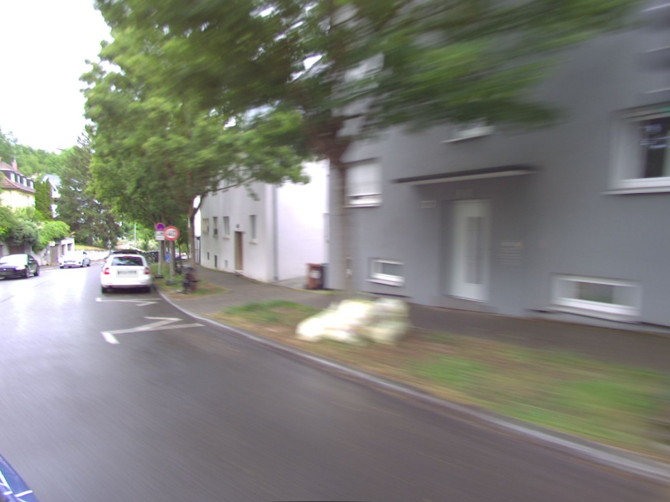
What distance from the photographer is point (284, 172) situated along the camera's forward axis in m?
15.1

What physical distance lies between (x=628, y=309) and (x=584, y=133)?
2.75 meters

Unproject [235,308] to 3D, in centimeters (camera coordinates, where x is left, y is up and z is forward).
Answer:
(238, -132, 986)

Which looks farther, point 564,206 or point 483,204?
point 483,204

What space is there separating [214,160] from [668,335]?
11216mm

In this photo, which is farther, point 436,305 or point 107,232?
point 107,232

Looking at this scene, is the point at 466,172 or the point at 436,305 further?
the point at 436,305

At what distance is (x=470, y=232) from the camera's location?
880 centimetres

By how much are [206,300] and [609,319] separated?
33.9 feet

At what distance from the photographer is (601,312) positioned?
6714mm

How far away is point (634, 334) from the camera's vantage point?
6.27m

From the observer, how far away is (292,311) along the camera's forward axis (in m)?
9.47

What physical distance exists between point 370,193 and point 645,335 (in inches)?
273

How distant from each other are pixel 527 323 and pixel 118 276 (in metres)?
13.5

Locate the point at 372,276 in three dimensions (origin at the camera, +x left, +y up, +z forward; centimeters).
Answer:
(-97, -65, 1109)

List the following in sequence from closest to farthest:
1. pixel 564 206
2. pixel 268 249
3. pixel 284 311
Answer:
1. pixel 564 206
2. pixel 284 311
3. pixel 268 249

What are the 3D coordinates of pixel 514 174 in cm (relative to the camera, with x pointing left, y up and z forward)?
(-326, 135, 771)

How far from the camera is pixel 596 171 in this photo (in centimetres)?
669

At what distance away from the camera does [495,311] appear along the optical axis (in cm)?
808

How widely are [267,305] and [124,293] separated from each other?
26.1 feet

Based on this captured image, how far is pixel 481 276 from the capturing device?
860cm

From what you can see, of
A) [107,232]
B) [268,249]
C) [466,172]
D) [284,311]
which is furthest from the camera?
[107,232]

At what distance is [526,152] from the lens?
755 centimetres
